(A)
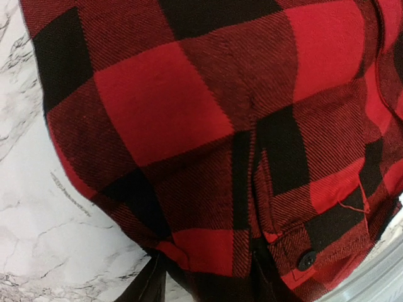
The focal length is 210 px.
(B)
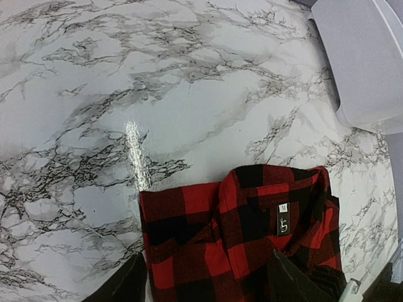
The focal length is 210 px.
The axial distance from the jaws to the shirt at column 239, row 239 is 3.1 inches.
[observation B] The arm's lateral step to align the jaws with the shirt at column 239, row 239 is 1.2 inches right.
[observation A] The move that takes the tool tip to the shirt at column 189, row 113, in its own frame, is 0.2 inches left, 2.8 inches up and 0.0 inches forward.
